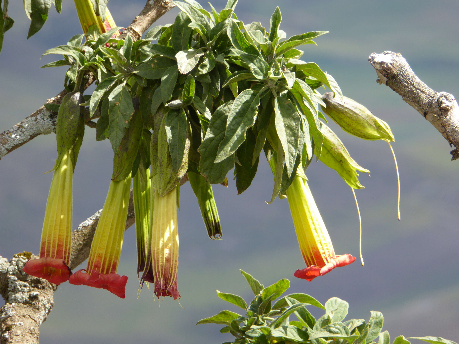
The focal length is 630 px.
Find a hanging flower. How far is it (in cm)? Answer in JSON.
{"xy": [108, 243], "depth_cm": 57.5}
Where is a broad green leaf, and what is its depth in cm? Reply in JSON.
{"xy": [213, 145], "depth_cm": 53.0}
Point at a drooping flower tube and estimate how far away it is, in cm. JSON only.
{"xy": [56, 228], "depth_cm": 58.3}
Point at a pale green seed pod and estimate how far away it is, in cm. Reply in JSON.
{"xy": [356, 119], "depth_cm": 60.7}
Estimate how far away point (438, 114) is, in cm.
65.0
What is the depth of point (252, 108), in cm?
53.2
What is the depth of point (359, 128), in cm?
61.0
